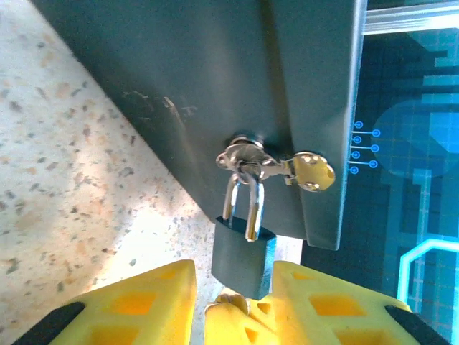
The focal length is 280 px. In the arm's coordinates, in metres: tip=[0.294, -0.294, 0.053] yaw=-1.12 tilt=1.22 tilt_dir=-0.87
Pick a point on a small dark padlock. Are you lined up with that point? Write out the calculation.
Small dark padlock: pixel (244, 246)
Going straight down, the gripper lands at: (130, 250)
Error right in the picture ≈ 0.006 m
Error up in the picture ≈ 0.008 m
Picture right, in the arm's axes = (cos(yaw), sin(yaw)) = (cos(-1.12), sin(-1.12)) = (0.436, -0.900)
Picture up, in the arm's axes = (-sin(yaw), cos(yaw)) = (0.900, 0.436)
Move = error right · picture right + error up · picture up = 0.006 · (0.436, -0.900) + 0.008 · (0.900, 0.436) = (0.010, -0.002) m
Target = tip + move = (0.294, -0.294) + (0.010, -0.002) = (0.304, -0.296) m
Distance to move = √(0.010² + (-0.002)²) = 0.010 m
Lined up (within 0.02 m)? 0.010 < 0.02, so yes
